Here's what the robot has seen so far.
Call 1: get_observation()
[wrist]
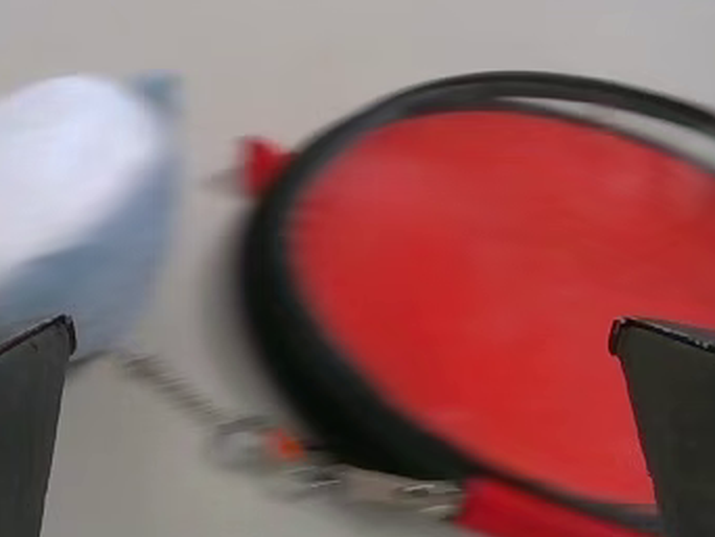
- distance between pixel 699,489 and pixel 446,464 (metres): 0.117
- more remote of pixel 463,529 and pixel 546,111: pixel 546,111
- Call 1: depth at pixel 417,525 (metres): 0.198
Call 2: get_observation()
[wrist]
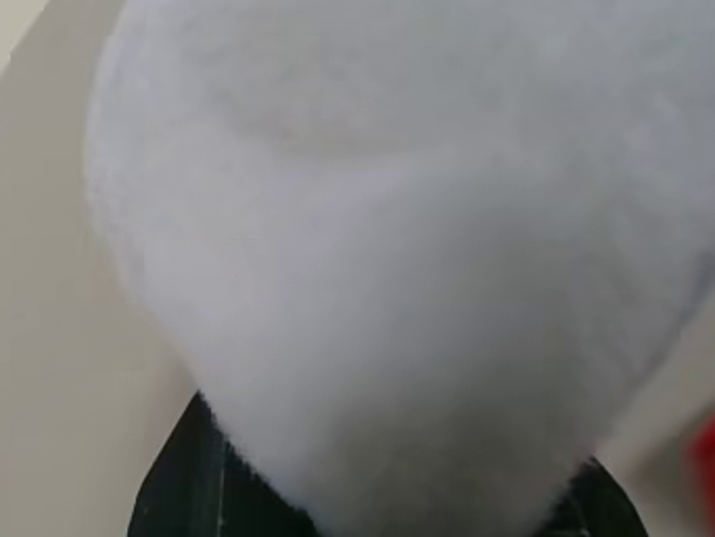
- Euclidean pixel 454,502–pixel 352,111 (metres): 0.030
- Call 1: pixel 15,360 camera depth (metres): 0.080
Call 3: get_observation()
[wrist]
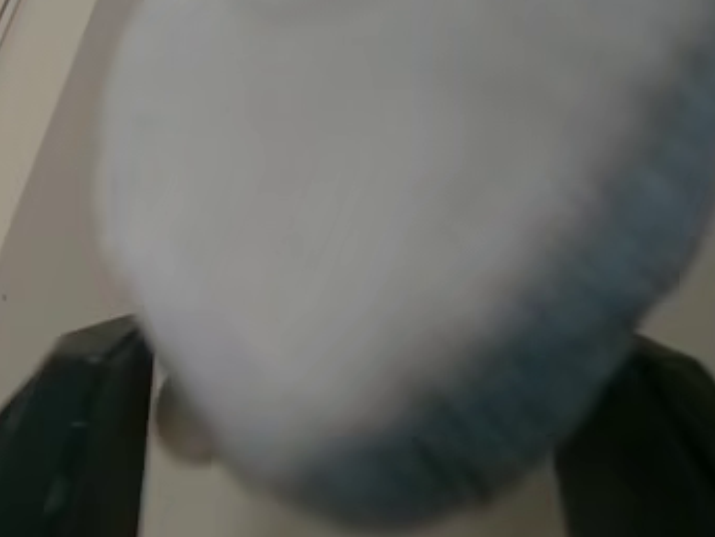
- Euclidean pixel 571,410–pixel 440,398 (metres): 0.017
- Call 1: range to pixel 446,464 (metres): 0.201
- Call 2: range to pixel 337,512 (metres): 0.061
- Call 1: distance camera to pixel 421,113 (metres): 0.294
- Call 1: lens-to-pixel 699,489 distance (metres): 0.088
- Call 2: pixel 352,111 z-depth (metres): 0.063
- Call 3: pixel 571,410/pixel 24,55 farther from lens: pixel 24,55
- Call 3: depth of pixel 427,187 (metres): 0.065
